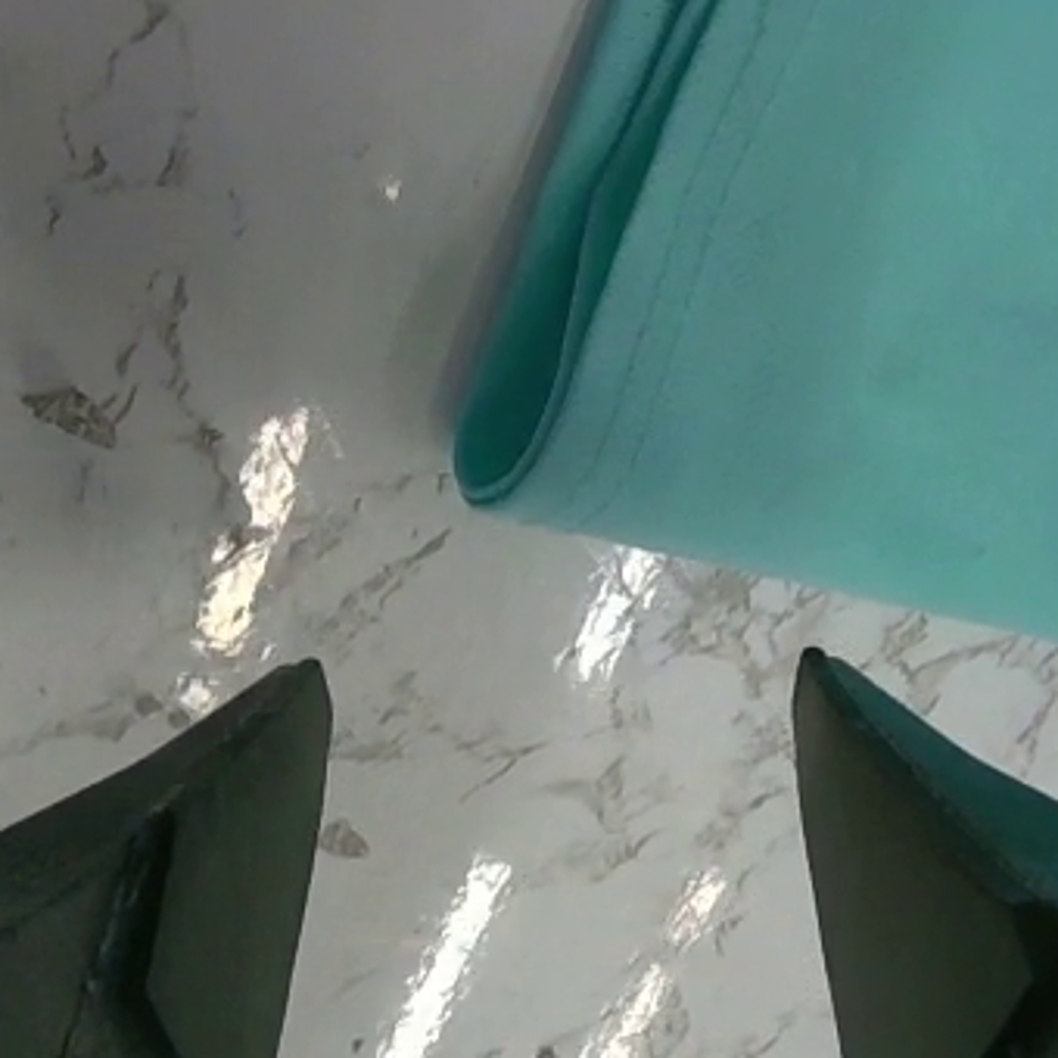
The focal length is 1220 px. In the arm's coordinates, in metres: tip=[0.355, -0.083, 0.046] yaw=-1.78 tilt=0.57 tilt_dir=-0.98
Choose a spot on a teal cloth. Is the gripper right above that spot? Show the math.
Teal cloth: at (1037, 231)
Spot straight below the gripper: (450, 555)
Offset right in the image ≈ 0.098 m
Offset up in the image ≈ 0.039 m
Image right, in the arm's axes = (cos(yaw), sin(yaw)) = (cos(-1.78), sin(-1.78)) = (-0.208, -0.978)
Image up, in the arm's axes = (-sin(yaw), cos(yaw)) = (0.978, -0.208)
Move = offset right × image right + offset up × image up = 0.098 × (-0.208, -0.978) + 0.039 × (0.978, -0.208) = (0.018, -0.104) m
New position = tip + move = (0.355, -0.083) + (0.018, -0.104) = (0.373, -0.187) m
Distance to move = √(0.018² + (-0.104)²) = 0.106 m
Lined up (within 0.02 m)? 0.106 ≥ 0.02, so no
